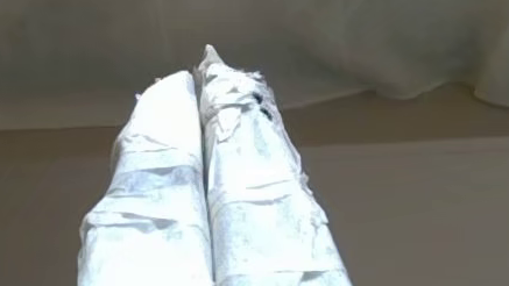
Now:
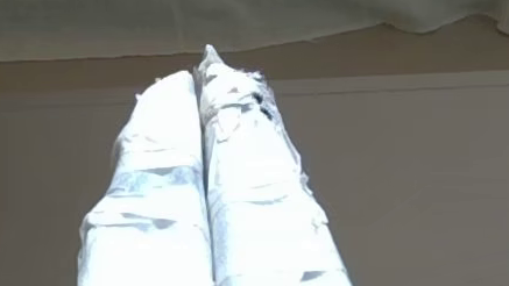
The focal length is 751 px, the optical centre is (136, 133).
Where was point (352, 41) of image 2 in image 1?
[339, 108]
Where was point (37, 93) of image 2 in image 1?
[46, 161]
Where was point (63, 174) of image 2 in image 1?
[69, 231]
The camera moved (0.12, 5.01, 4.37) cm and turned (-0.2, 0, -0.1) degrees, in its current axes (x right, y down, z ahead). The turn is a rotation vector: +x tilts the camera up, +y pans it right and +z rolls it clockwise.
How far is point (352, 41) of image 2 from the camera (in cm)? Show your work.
Match in image 1: (339, 108)
Lens distortion: small
Without the rotation = (339, 108) rotated by (0.2, 0, 0.1) degrees = (339, 106)
Parallax in y = 106 - 41 = 65 px
Pixels from centre = 106 - 133 = -27 px
Depth = (focal length · move down - pixels from centre · move ahead) / parallax = (751 · 5.01 - (-27) · 4.37) / 65 = (3762.51 - (-117.99)) / 65 = 3880.5 / 65 = 59.7 cm
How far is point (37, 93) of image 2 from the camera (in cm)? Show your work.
Match in image 1: (46, 161)
Lens distortion: small
Without the rotation = (46, 161) rotated by (0.2, 0, 0.1) degrees = (46, 158)
Parallax in y = 158 - 93 = 65 px
Pixels from centre = 158 - 133 = 25 px
Depth = (focal length · move down - pixels from centre · move ahead) / parallax = (751 · 5.01 - 25 · 4.37) / 65 = (3762.51 - 109.25) / 65 = 3653.26 / 65 = 56.2 cm
